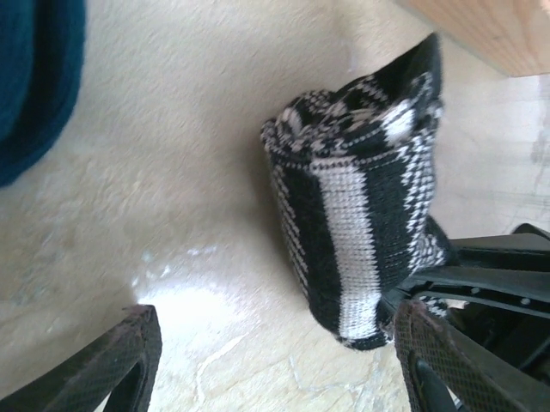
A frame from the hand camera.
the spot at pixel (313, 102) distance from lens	4.4 inches
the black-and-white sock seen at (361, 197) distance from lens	3.5 inches
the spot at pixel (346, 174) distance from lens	3.4 inches
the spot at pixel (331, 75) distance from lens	5.6 inches
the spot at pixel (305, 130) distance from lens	4.0 inches
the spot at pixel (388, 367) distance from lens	8.4 inches
